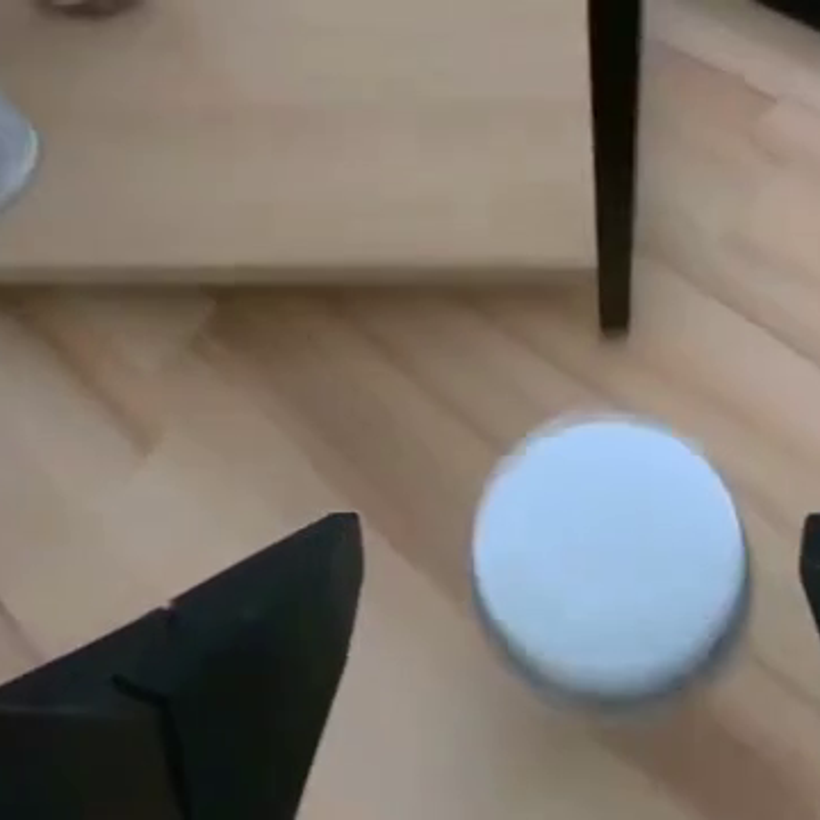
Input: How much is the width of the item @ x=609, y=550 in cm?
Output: roughly 5.0 cm
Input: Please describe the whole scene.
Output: A pale round object is seen between two dark gripper fingers, above a floor with a wood-grain look. Behind it is a flat, light wooden board with a dark, narrow leg or post at its right end. Part of a pale, rounded item shows at the left edge, and the picture is a bit blurry.
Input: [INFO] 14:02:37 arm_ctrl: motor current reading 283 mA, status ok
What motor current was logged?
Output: 283 mA
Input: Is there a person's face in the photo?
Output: No, there's no face in the photo.
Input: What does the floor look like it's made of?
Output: The floor looks like it's made of wood, or something with a wood-like finish.
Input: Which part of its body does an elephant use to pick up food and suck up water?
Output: An elephant uses its trunk to pick up food and suck up water.
